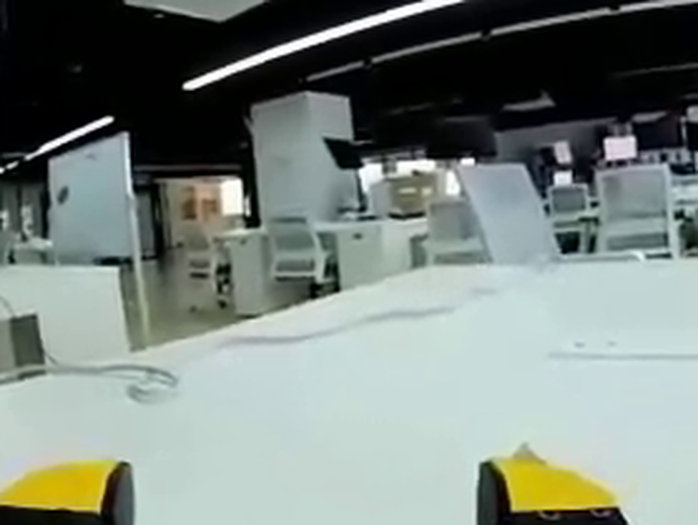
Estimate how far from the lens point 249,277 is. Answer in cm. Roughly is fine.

Maybe 438 centimetres.

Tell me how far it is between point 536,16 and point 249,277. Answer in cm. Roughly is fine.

roughly 359 centimetres

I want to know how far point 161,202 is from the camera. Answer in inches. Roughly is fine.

Somewhere near 187 inches.

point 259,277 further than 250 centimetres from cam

Yes.

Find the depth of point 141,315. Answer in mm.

Somewhere near 2308 millimetres.

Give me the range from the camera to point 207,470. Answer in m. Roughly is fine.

Close to 0.30 metres.

